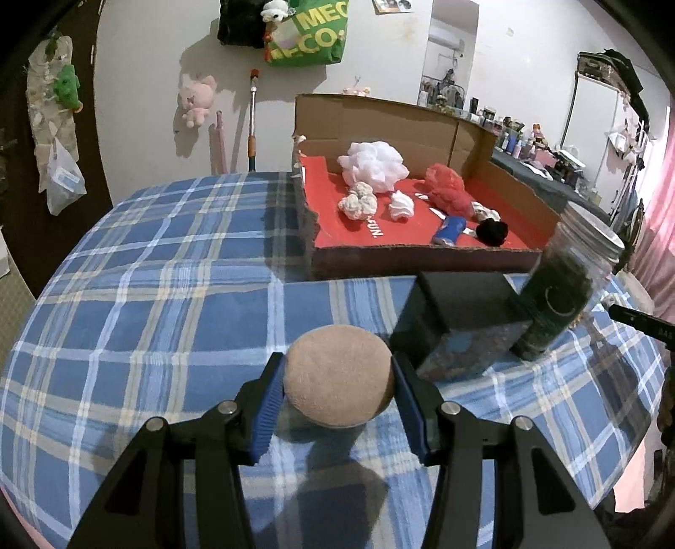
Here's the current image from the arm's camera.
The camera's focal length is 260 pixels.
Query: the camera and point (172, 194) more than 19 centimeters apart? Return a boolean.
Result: true
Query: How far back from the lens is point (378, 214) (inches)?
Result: 12
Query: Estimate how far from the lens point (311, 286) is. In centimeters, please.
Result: 20
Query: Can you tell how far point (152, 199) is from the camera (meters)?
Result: 0.32
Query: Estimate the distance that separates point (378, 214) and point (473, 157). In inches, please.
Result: 11
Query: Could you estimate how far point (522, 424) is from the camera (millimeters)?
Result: 60
